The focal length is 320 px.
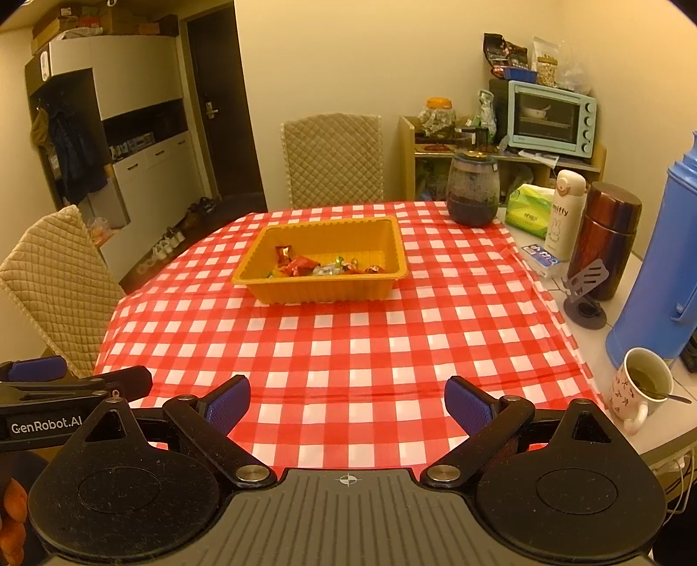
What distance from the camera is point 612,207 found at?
0.392m

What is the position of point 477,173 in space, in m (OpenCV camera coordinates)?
(0.287, -0.282, 0.643)

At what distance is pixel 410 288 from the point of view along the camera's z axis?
550 mm

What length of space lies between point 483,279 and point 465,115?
121.4 centimetres

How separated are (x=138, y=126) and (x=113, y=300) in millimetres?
2166

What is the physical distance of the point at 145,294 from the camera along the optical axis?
0.614 m

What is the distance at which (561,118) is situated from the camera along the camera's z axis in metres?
1.034

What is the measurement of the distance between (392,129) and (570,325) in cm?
131.8

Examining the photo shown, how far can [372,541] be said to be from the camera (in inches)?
1.60

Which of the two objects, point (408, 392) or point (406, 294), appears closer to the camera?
point (408, 392)

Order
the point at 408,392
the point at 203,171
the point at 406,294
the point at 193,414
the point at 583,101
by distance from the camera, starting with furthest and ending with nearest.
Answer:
the point at 203,171
the point at 583,101
the point at 406,294
the point at 408,392
the point at 193,414

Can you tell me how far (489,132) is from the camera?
1.207 metres

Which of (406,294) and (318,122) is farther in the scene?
(318,122)

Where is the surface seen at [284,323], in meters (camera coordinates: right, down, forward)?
(-0.101, 0.036, 0.512)

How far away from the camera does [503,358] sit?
412mm

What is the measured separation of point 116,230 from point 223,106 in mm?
1718

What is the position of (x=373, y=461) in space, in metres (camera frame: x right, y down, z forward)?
(0.027, 0.173, 0.321)

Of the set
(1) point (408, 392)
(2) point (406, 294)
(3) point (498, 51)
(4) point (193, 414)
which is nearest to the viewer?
(4) point (193, 414)

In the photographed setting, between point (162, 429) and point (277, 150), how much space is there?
5.538ft

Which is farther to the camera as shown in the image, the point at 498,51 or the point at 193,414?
the point at 498,51

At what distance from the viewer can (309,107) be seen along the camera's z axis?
1380 mm

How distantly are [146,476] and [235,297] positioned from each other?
555mm

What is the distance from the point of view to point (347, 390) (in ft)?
1.312
